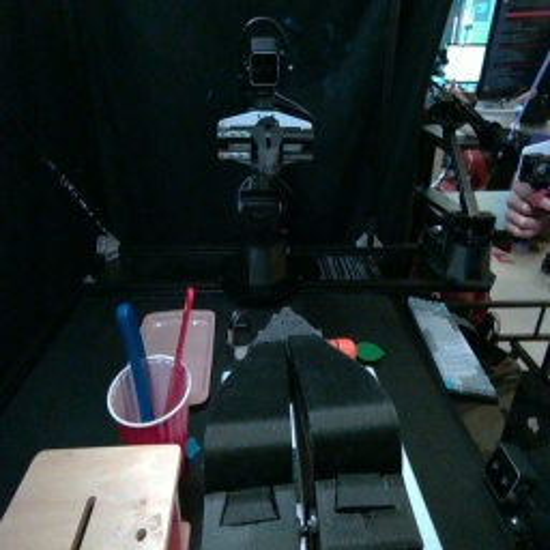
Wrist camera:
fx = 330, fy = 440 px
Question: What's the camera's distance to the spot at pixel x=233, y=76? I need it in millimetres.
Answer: ~912 mm

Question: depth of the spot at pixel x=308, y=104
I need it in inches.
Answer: ~36.4 in

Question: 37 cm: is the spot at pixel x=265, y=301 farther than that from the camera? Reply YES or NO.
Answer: YES

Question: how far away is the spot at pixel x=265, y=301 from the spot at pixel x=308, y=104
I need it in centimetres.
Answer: ~45.2 cm

